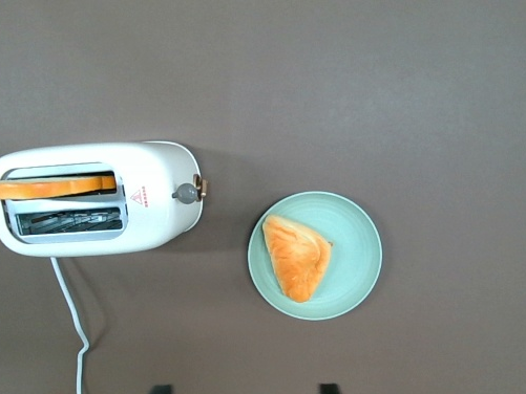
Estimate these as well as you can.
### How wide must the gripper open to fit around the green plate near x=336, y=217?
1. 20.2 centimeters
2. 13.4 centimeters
1.

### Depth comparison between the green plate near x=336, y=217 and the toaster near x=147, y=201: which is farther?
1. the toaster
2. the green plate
2.

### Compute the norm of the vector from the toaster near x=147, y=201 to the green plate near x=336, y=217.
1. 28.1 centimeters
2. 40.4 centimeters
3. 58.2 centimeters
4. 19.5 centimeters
1.

